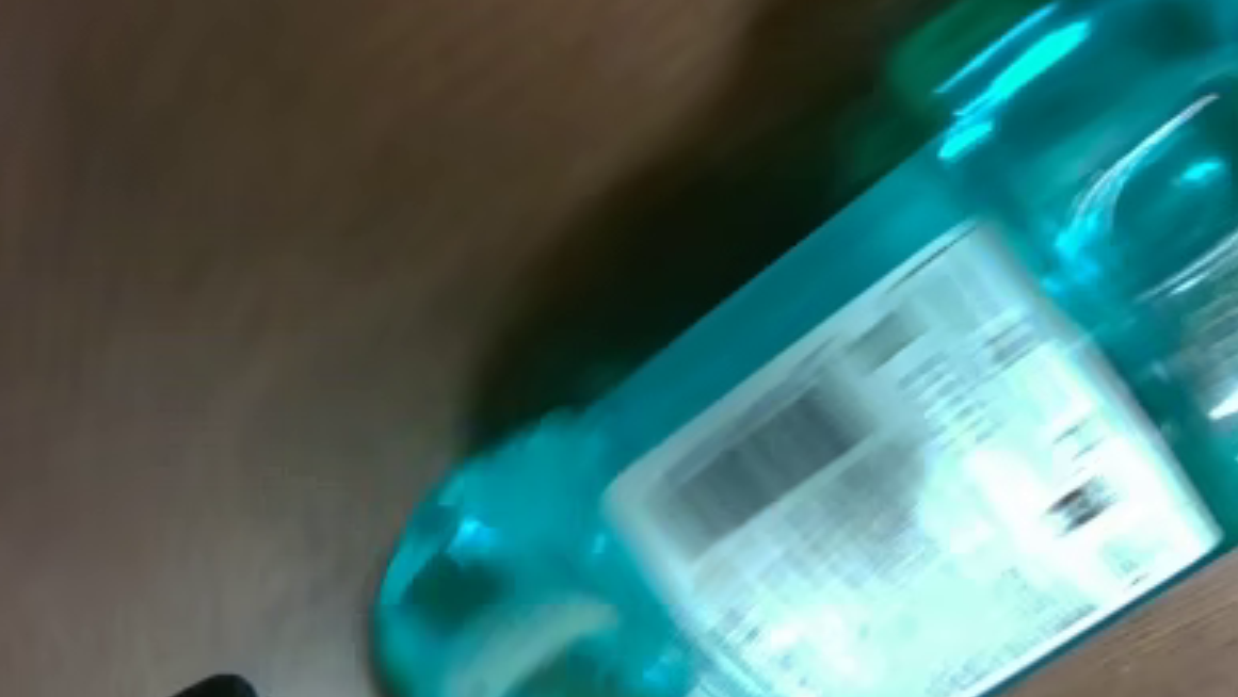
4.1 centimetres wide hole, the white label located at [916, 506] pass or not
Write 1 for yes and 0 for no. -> 0
